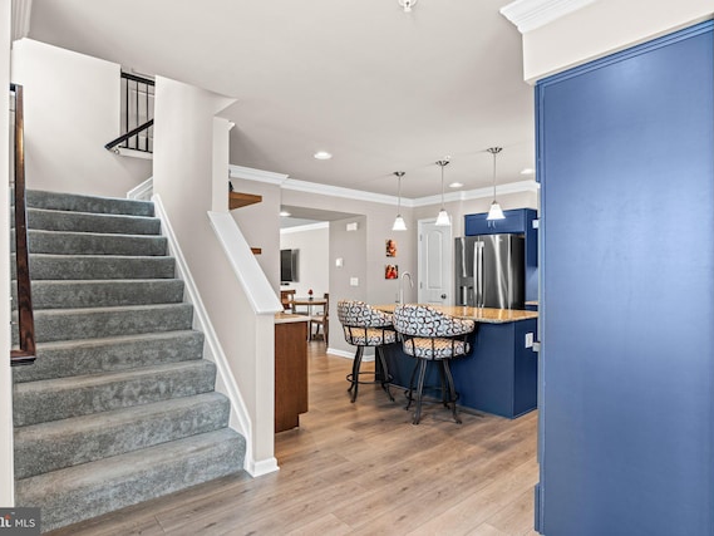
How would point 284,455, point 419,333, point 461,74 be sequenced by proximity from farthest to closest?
point 419,333 → point 284,455 → point 461,74

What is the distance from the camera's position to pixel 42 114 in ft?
16.6

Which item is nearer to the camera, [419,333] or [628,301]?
[628,301]

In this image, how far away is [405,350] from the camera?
150 inches

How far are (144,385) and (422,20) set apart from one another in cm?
269

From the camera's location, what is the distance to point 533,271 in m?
5.61

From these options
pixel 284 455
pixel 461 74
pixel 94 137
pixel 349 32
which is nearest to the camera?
pixel 349 32

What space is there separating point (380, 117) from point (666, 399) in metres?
2.52

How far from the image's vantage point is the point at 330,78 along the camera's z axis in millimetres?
2601

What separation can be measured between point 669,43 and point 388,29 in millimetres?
1173

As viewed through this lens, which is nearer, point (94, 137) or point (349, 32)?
point (349, 32)

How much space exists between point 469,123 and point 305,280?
7584mm

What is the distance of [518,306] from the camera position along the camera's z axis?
5.51 metres

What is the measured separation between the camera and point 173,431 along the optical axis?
266 centimetres

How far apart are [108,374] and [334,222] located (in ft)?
14.8

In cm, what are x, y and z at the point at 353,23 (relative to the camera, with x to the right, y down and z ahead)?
(-2, -117, 202)

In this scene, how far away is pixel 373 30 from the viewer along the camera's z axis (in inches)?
81.7

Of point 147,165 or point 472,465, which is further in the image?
point 147,165

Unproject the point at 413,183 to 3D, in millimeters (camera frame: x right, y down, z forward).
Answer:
(750, -1120, 5613)

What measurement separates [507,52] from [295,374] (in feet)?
8.81

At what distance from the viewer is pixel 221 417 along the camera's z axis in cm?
286

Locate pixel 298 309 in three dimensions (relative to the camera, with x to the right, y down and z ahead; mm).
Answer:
(-1427, 999, 10165)

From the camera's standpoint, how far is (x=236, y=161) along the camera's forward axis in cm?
450
